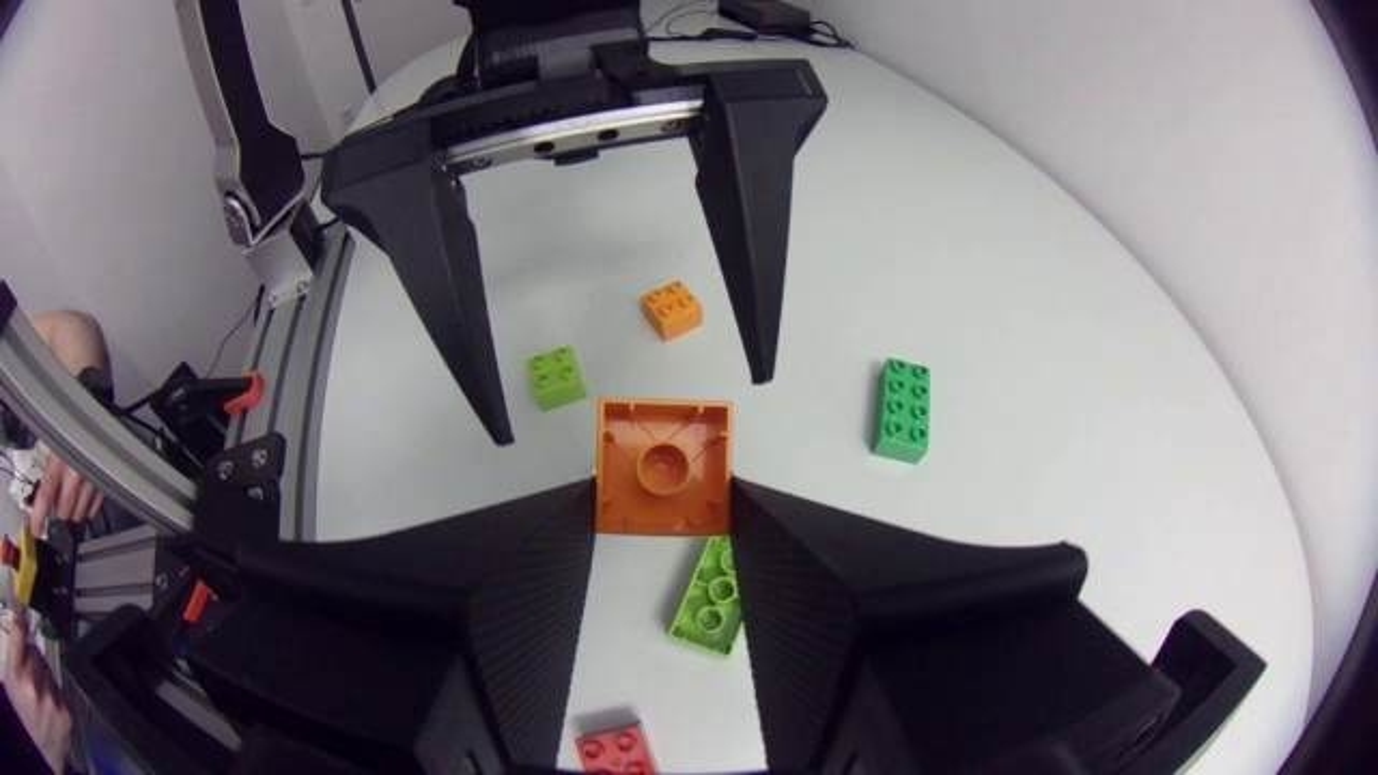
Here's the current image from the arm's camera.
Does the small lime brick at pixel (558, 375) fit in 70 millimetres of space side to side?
yes
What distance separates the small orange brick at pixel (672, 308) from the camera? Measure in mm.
Around 327 millimetres.
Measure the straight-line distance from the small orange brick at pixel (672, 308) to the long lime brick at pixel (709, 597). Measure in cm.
~18.7 centimetres
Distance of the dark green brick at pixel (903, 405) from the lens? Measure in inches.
Roughly 10.7 inches.
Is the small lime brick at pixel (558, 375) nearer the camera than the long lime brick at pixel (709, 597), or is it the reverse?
That would be the long lime brick.
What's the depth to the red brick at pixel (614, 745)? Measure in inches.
It's roughly 6.7 inches from the lens.
